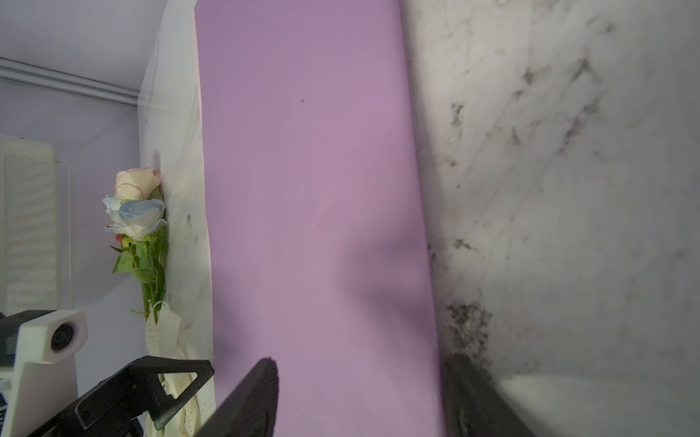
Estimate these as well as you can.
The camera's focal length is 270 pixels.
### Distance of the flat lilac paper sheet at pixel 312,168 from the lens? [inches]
It's roughly 5.5 inches from the lens.

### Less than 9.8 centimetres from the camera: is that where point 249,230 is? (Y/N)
N

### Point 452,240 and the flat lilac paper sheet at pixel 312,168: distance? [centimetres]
Just about 7.7 centimetres.

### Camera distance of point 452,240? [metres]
0.095 metres or so.

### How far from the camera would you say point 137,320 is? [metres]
I'd say 0.661 metres.

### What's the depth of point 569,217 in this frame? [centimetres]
Estimated at 7.1 centimetres.

